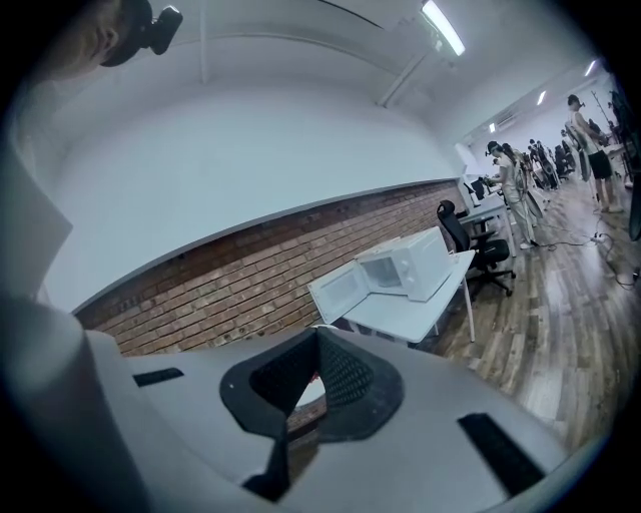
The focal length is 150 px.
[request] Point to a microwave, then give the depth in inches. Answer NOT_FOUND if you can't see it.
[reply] (413, 264), 21.8 inches
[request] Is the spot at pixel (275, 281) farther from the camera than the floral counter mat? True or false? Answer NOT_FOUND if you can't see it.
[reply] NOT_FOUND
